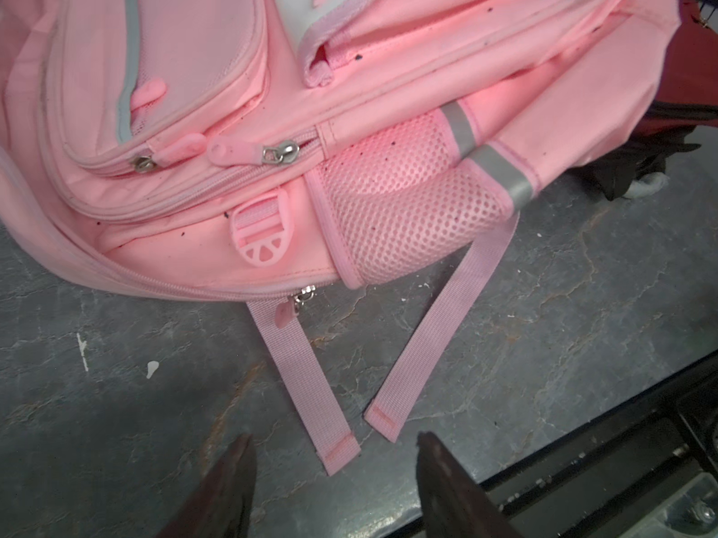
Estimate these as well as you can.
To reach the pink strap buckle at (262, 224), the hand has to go left.
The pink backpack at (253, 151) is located 11.8 centimeters from the end effector's fingertips.
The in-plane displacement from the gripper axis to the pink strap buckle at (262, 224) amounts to 3.5 centimeters left and 4.2 centimeters up.
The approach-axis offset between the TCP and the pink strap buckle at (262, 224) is 7.8 centimeters.
